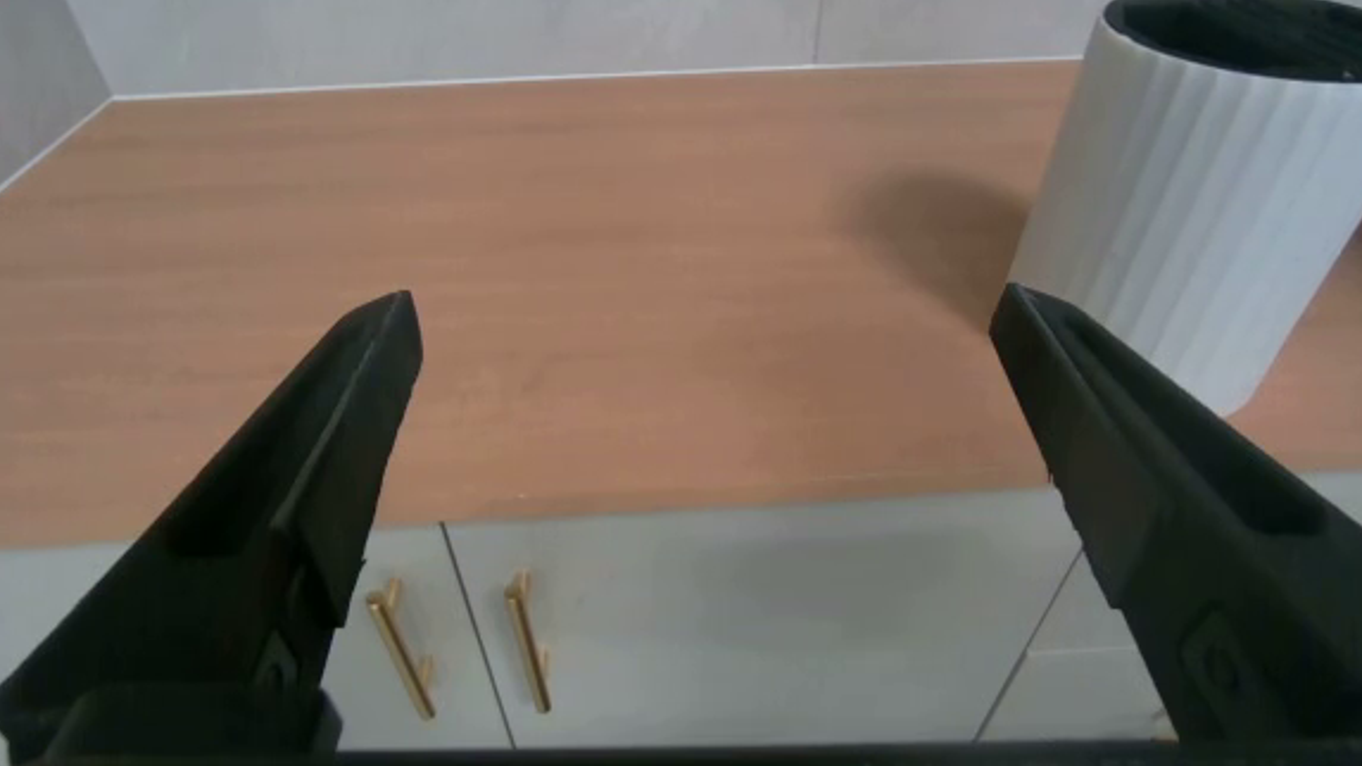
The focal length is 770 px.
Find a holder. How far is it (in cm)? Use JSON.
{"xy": [1215, 174], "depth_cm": 33.9}
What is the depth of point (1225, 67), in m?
0.32
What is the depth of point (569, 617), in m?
0.48
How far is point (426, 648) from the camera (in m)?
0.50
